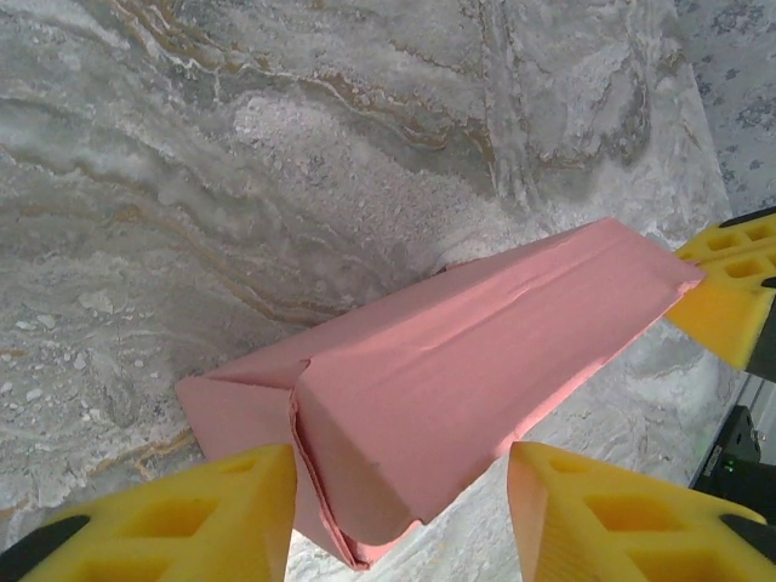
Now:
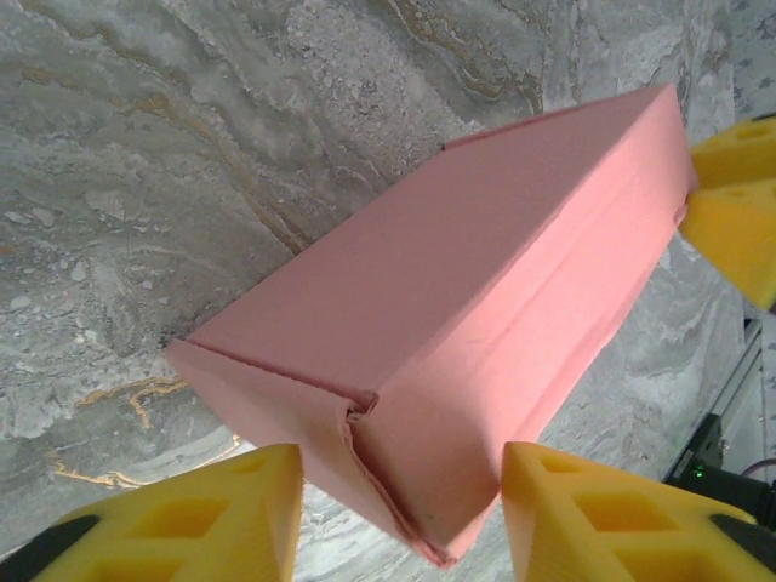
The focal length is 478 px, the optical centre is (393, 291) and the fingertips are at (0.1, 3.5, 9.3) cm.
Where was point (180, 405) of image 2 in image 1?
[179, 463]
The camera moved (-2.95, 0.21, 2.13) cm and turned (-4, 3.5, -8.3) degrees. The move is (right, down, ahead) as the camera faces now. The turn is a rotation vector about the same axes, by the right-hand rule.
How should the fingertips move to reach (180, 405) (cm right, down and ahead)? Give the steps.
In image 1: (179, 463)
Lens distortion: small
With the camera's turn undone = (179, 463) rotated by (4, -3.5, 8.3) degrees = (127, 396)
Shift in x = 127 - 180 = -53 px
Pixels from centre = 127 - 393 = -266 px
Depth = (focal length * move right - pixels from centre * move ahead) / shift = (478 * (-2.95) - (-266) * 2.13) / (-53) = (-1410.1 - (-566.58)) / (-53) = -843.52 / (-53) = 15.9 cm
Right of the camera = (x - centre x) * depth / focal length = (180 - 393) * 15.9 / 478 = -7.1 cm
Down from the camera = (y - centre y) * depth / focal length = (405 - 291) * 15.9 / 478 = 3.8 cm
Offset = (right, down, depth) - fingertips = (-7.1, 3.8, 15.9) - (0.1, 3.5, 9.3) = (-7.2, 0.3, 6.6) cm
Is that point where the fingertips would close? no
